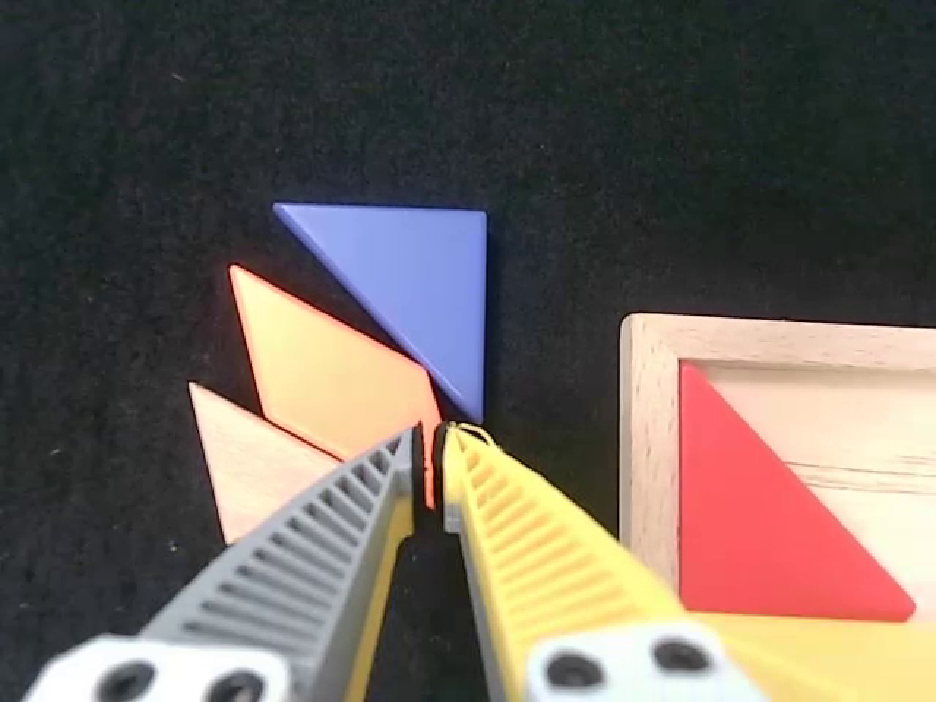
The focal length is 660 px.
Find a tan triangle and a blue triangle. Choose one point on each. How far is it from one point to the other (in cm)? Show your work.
Tan triangle: pixel (261, 467), depth: about 13.8 cm
Blue triangle: pixel (414, 263), depth: about 14.6 cm
Offset in the image plane: about 5.3 cm
Depth offset = 14.6 - 13.8 = 0.8 cm
Straight-line distance = sqrt(offset in the image plane^2 + depth offset^2) = sqrt(5.3^2 + 0.8^2) = 5.4 cm
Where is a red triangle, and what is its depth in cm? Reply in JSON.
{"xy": [765, 549], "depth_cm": 13.5}
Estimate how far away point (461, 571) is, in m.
0.142
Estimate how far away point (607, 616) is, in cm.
8.2
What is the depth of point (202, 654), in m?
0.071
